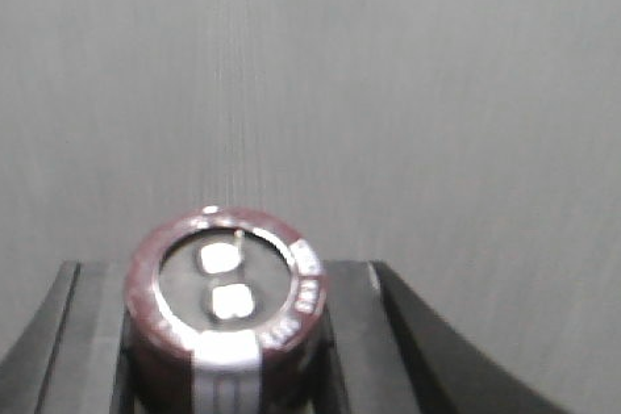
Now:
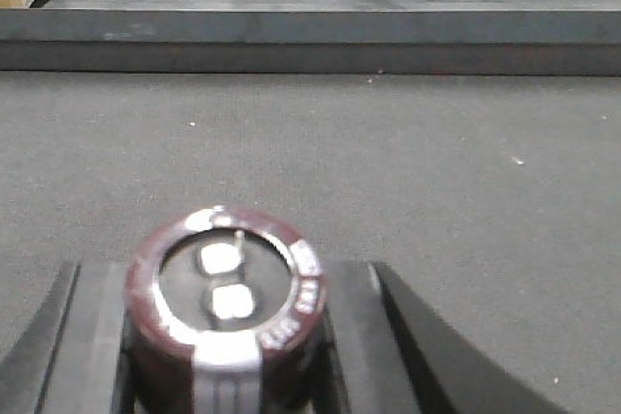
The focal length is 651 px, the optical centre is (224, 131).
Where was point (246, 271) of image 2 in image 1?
moved
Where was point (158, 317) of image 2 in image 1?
moved
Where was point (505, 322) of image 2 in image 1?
[602, 112]
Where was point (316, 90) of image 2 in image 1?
out of view
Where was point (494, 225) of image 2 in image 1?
[548, 0]
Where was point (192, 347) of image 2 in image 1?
moved
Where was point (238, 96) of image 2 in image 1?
out of view
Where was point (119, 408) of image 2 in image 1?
on the gripper
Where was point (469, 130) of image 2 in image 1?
out of view
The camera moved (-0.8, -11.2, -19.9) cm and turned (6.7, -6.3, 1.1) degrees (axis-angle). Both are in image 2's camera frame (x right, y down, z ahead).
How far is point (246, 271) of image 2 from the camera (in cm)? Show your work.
Same point in image 1: it moved, so can't triangulate
Estimated depth ≈ 9.8 cm
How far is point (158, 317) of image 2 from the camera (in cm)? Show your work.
Same point in image 1: it moved, so can't triangulate
Estimated depth ≈ 9.0 cm
